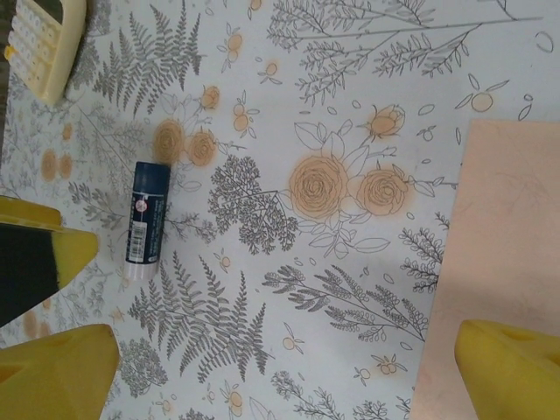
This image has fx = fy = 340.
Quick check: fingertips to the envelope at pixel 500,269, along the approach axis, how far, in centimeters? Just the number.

6.3

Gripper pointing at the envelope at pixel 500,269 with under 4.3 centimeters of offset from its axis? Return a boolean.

false

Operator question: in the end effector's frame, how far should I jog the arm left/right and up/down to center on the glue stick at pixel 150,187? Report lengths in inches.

left by 4.1 / down by 1.1

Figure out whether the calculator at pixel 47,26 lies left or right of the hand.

left

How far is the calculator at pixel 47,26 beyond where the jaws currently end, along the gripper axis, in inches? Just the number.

13.4

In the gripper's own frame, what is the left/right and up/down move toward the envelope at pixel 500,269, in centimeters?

right by 10.3 / down by 2.2

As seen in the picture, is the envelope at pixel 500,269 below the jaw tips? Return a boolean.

false

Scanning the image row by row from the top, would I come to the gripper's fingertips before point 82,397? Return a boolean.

true

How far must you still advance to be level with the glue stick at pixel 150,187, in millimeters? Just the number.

185

